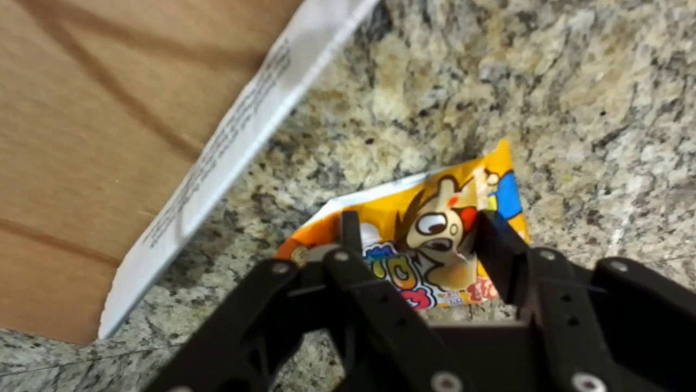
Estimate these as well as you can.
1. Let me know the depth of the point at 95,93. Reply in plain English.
The camera is separated from the point at 95,93 by 13.4 centimeters.
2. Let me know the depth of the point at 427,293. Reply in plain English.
The camera is separated from the point at 427,293 by 17.5 centimeters.
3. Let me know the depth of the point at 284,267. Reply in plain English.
The camera is separated from the point at 284,267 by 11.6 centimeters.
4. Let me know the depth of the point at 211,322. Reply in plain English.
The camera is separated from the point at 211,322 by 9.4 centimeters.
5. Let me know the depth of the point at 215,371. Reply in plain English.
The camera is separated from the point at 215,371 by 8.0 centimeters.
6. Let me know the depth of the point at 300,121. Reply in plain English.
The camera is separated from the point at 300,121 by 14.7 centimeters.
